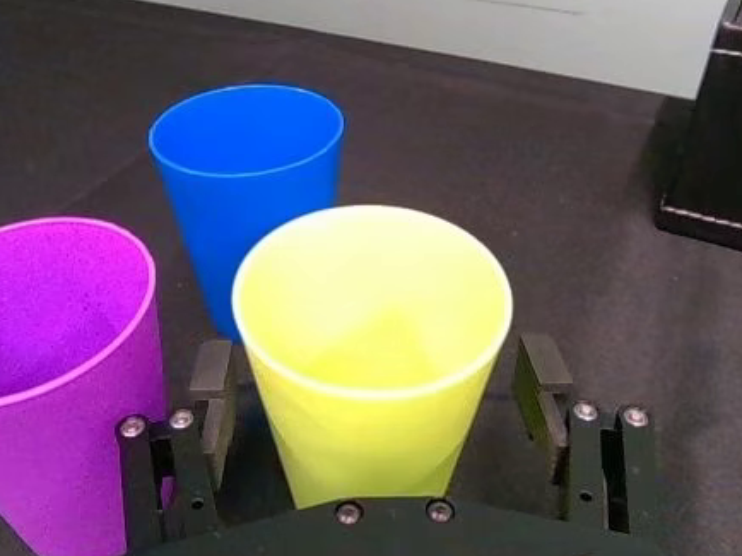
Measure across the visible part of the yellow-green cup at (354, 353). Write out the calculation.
Real span ≈ 5.2 cm
Edge pixels: (250, 363), (504, 340)
Span in the image = sqrt((504 - 250)^2 + (363 - 340)^2) = 255 px
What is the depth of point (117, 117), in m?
0.409
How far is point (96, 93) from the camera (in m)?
0.437
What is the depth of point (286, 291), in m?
0.175
